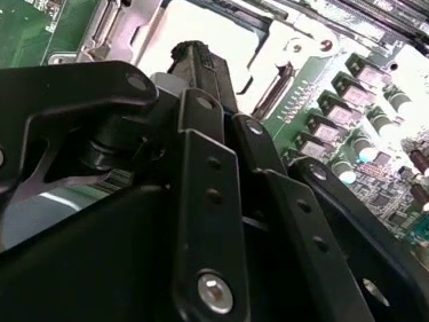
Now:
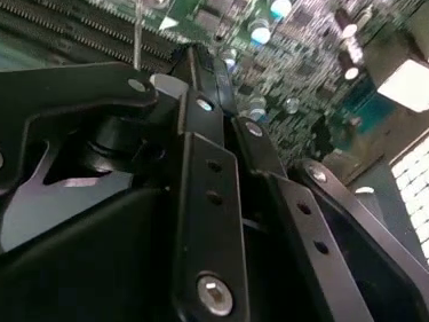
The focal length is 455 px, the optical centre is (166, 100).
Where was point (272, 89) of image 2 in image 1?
hidden
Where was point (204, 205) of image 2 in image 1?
on the gripper
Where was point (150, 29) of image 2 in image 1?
hidden
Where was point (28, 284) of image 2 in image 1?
on the gripper
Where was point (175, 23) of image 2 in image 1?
hidden
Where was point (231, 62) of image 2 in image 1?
hidden
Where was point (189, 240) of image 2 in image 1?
on the gripper
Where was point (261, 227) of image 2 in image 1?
on the gripper
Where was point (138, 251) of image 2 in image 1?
on the gripper
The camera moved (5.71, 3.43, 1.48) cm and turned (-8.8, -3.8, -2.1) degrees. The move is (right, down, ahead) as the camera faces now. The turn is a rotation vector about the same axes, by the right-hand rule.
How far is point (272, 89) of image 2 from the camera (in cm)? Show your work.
Match in image 1: hidden, so can't triangulate
Estimated depth ≈ 22.0 cm
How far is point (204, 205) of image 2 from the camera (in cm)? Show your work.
Match in image 1: it moves with the camera, so can't triangulate
Estimated depth ≈ 8.1 cm
